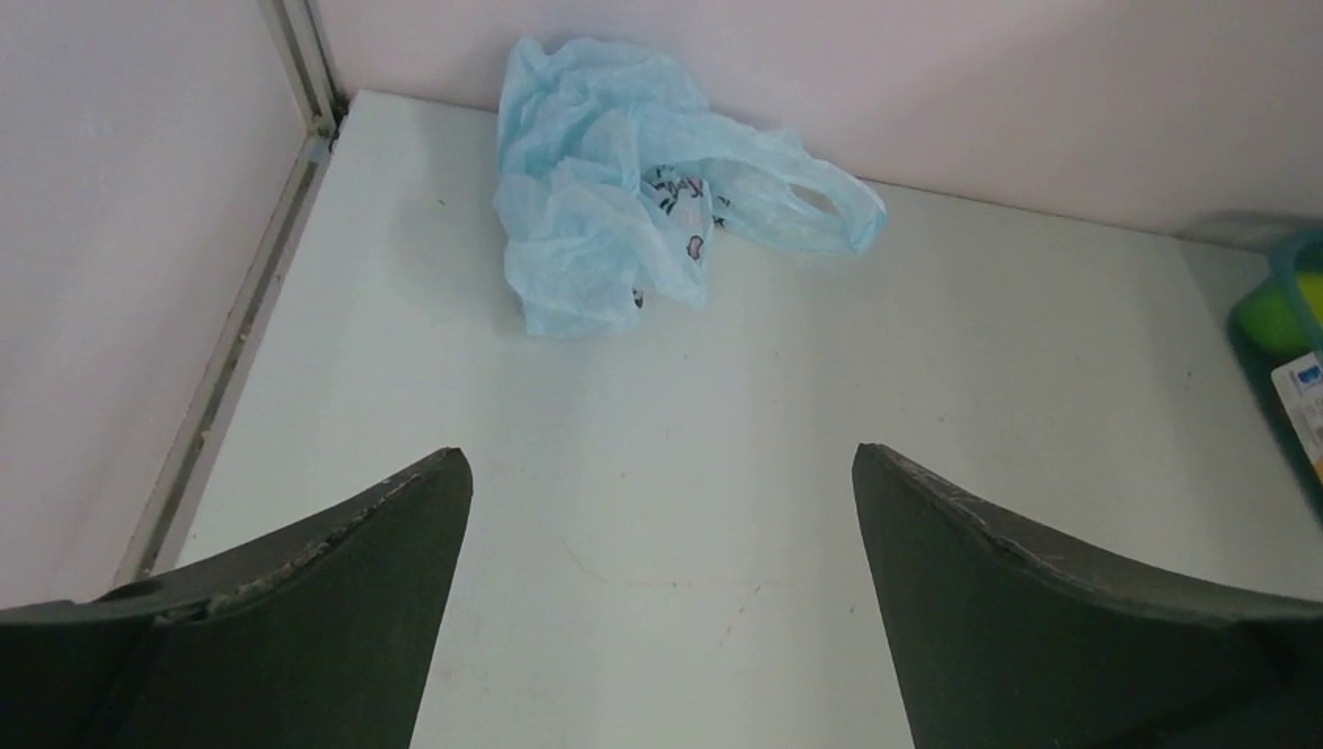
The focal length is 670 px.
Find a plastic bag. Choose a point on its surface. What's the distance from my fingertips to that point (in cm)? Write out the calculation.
Where the fingertips would meet: at (658, 461), depth ≈ 14.9 cm
Plastic bag: at (631, 170), depth ≈ 46.4 cm
Ahead = object depth - fingertip depth = 46.4 - 14.9 = 31.5 cm
Right of the fingertips ≈ -2.3 cm
Down from the fingertips ≈ -16.0 cm
Straight-line distance = sqrt(ahead^2 + right^2 + down^2) = sqrt(31.5^2 + (-2.3)^2 + (-16.0)^2) = 35.4 cm
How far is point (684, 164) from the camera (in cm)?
54.0
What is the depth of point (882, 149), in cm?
62.0
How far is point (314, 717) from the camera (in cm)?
8.4
